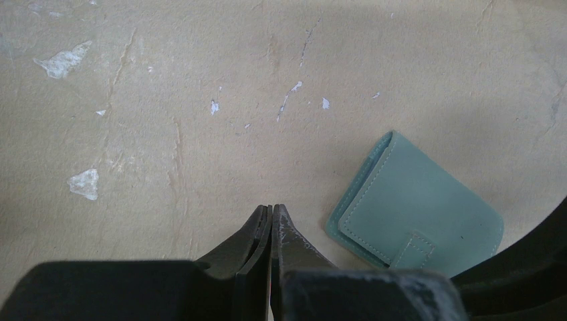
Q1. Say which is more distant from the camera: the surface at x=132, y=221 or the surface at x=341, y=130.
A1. surface at x=341, y=130

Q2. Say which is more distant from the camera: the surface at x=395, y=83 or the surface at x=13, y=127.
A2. surface at x=395, y=83

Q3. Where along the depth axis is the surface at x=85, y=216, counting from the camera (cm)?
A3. 16.1

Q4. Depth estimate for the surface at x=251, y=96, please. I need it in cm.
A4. 18.0

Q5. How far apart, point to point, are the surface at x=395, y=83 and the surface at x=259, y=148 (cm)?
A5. 10.5

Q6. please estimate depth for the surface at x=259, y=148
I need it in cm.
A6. 18.0

